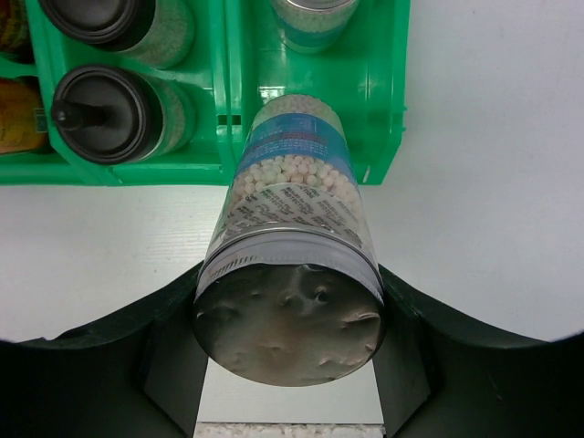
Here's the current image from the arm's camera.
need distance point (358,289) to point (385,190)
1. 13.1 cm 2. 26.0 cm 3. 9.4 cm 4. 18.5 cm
2
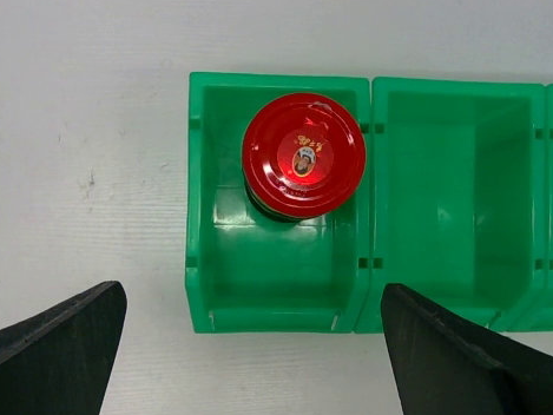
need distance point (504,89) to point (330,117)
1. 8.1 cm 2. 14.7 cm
2
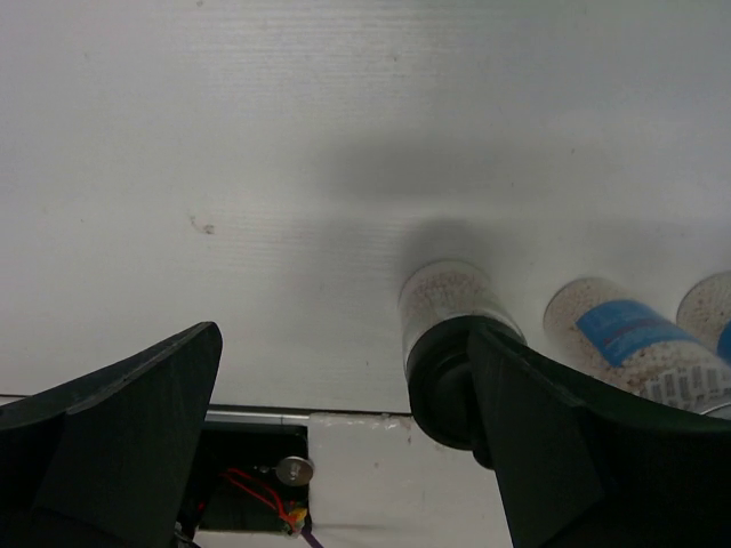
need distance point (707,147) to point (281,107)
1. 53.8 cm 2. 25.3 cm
2
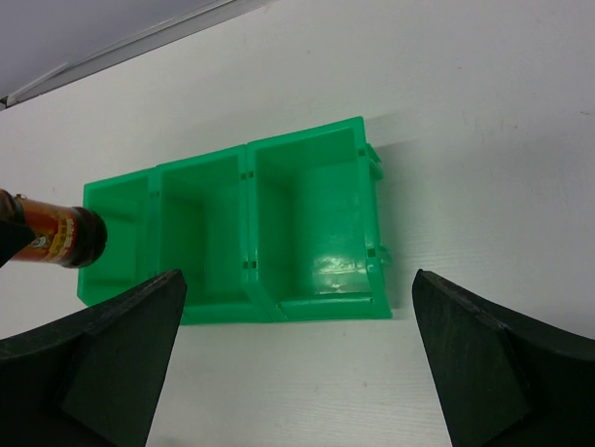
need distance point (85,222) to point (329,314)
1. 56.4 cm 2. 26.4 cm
2
